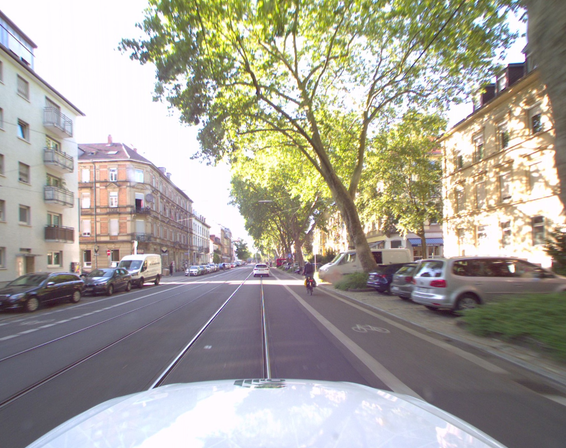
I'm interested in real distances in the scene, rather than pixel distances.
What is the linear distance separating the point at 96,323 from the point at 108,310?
3080 millimetres

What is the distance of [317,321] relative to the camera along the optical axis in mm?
8291

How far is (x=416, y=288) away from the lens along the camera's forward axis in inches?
385

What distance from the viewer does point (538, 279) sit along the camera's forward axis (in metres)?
8.86

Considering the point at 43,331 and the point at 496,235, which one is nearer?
the point at 43,331

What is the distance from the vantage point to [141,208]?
1782 inches

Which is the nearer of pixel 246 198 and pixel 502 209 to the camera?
pixel 502 209

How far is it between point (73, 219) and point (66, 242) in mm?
3055

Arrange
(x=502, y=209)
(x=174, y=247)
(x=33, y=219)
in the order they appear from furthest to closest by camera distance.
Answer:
(x=174, y=247) → (x=502, y=209) → (x=33, y=219)

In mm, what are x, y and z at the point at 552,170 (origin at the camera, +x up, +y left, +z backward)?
(934, -5003, -6521)

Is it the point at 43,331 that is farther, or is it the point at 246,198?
the point at 246,198

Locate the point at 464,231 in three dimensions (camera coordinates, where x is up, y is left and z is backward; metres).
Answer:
(-0.78, -15.28, -28.33)

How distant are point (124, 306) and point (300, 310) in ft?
23.1

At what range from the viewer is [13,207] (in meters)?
18.1

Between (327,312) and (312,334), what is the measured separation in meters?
3.20

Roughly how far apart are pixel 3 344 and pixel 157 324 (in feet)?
10.4

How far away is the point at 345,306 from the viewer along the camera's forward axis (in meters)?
11.3

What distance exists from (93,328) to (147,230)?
36.4 m

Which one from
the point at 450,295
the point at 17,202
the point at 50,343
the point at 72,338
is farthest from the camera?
the point at 17,202

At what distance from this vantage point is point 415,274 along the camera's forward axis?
10.1m

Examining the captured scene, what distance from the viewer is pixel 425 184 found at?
97.0 ft

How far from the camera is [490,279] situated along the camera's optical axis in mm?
8750

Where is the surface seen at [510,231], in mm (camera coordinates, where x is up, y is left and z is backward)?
(-682, -15368, -23057)
